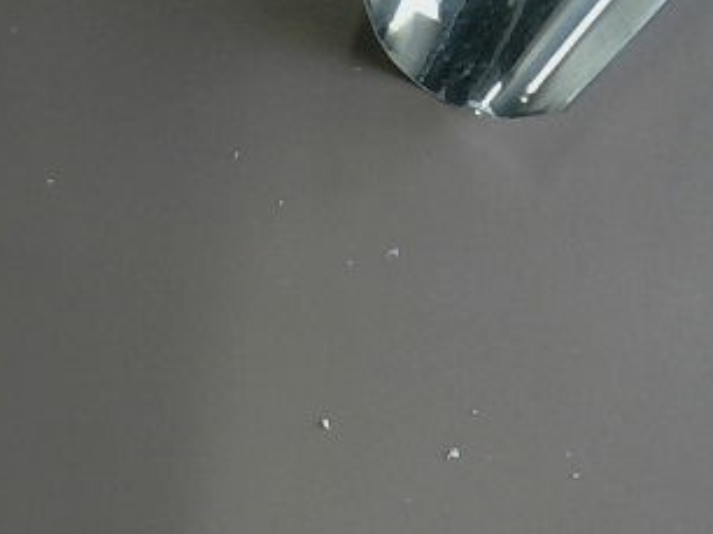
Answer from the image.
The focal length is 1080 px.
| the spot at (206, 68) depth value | 316 mm |
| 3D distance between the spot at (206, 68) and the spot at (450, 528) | 154 mm |
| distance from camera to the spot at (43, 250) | 319 mm |
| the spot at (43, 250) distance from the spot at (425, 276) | 111 mm |
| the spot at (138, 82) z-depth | 317 mm |
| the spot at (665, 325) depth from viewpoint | 318 mm |
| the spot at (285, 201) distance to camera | 318 mm |
